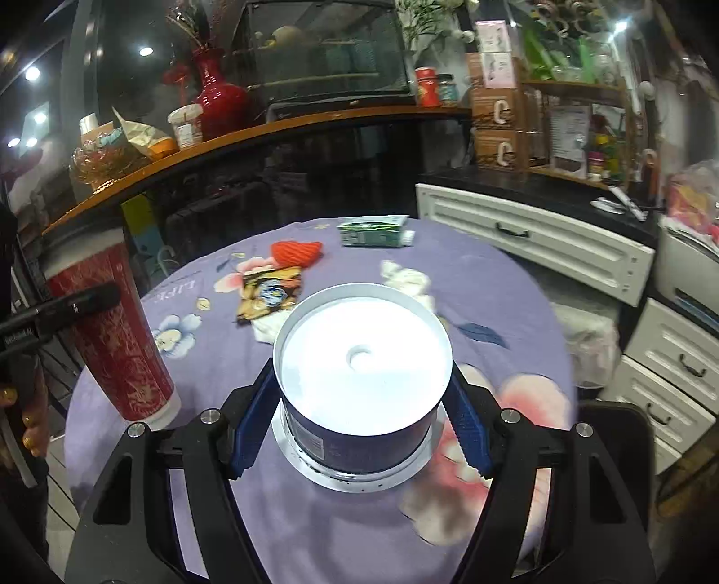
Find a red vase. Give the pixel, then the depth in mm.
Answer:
(216, 99), 654 mm

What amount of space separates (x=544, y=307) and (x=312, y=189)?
1628 mm

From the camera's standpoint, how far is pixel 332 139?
169.4 cm

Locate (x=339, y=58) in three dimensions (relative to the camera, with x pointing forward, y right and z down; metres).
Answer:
(0.907, -0.092, -1.041)

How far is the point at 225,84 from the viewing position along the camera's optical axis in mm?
670

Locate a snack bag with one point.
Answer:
(270, 297)

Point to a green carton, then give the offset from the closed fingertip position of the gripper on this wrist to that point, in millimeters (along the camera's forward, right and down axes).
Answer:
(373,232), offset (338, 23, -137)

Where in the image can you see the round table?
(517, 288)

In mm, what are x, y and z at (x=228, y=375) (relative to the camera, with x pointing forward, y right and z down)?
(273, -146, 94)

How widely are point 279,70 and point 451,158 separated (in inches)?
35.07

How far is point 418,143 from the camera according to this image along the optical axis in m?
1.28

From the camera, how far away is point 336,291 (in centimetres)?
10.7

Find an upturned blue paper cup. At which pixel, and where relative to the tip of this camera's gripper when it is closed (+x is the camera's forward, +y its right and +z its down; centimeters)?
[360,387], offset (-4.6, -0.1, -0.6)

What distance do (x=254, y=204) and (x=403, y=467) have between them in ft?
5.96

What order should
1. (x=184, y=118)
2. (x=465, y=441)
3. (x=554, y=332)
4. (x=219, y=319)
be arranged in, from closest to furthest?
(x=465, y=441) < (x=554, y=332) < (x=219, y=319) < (x=184, y=118)

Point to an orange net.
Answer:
[297,252]

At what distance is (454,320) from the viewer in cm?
29.5

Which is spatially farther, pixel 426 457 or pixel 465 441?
pixel 426 457

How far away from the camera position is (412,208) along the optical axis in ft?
4.80

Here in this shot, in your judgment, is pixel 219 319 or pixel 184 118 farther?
pixel 184 118

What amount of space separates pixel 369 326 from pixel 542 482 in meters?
0.18

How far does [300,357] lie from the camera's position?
9.0cm

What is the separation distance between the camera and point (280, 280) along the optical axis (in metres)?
0.41
